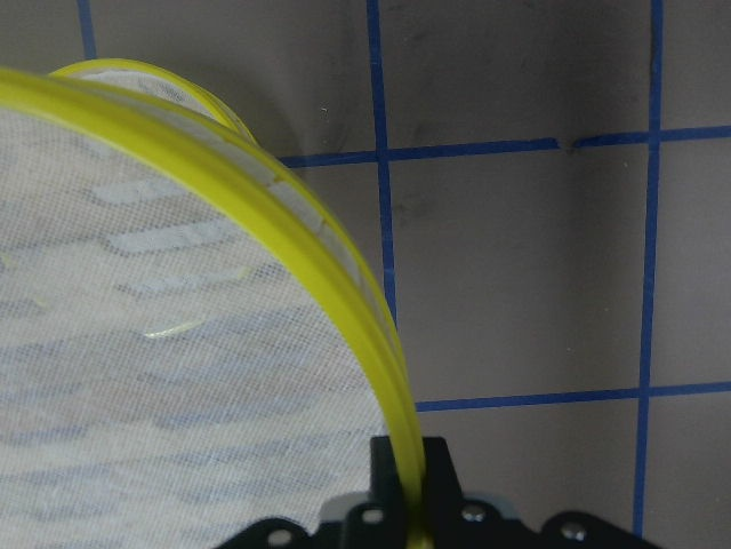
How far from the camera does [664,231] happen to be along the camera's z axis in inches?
18.61

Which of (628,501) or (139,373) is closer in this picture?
(139,373)

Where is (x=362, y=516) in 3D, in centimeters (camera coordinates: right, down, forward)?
(-0.2, 5.2, 11.2)

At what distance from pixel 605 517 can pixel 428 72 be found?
466mm

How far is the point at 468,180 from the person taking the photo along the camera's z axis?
46.4 cm

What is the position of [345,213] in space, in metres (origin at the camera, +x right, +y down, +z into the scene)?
(-0.024, -0.051, 0.470)

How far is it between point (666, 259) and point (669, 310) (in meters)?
0.049

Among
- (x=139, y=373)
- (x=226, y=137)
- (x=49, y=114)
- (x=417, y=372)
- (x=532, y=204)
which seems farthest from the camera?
(x=417, y=372)

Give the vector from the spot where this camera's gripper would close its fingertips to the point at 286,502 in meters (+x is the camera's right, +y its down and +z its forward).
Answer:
(-0.038, 0.013, 0.008)

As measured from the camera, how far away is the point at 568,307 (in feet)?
1.598

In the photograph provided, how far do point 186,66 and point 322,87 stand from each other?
0.380 ft

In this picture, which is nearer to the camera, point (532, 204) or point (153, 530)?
point (153, 530)

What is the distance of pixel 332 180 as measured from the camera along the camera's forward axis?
1.524ft

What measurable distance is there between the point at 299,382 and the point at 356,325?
0.156ft

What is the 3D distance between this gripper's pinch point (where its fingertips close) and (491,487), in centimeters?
41.1

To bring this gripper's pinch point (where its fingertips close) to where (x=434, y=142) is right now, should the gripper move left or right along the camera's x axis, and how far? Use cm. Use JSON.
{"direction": "right", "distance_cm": 4.3}

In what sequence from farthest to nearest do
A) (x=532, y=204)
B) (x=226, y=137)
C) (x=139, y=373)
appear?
(x=532, y=204) → (x=139, y=373) → (x=226, y=137)

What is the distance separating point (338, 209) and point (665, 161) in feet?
0.948

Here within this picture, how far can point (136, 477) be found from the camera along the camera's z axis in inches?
6.47

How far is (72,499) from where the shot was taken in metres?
0.168

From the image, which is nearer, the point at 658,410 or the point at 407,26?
the point at 407,26

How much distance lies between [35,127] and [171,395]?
81 millimetres

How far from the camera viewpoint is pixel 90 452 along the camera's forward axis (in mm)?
161

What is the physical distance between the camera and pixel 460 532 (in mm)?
107

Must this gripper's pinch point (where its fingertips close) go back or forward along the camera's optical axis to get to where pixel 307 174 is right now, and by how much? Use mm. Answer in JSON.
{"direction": "forward", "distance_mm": 303}

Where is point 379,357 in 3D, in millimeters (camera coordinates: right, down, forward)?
(2, 19, 119)

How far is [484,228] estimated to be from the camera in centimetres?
47.2
